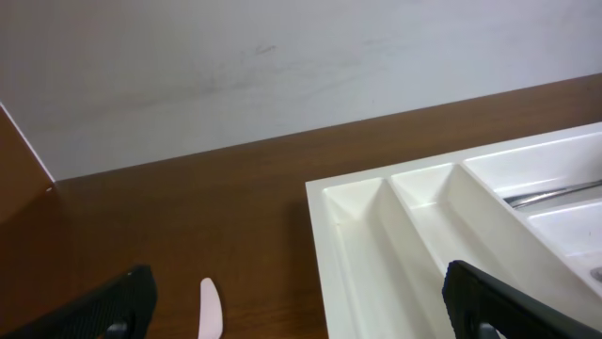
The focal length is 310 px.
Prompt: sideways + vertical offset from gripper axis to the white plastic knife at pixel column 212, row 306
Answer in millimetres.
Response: It's 87 millimeters left and 177 millimeters down in the gripper's frame.

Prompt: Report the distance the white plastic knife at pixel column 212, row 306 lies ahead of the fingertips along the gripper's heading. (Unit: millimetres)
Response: 136 millimeters in the pointing direction.

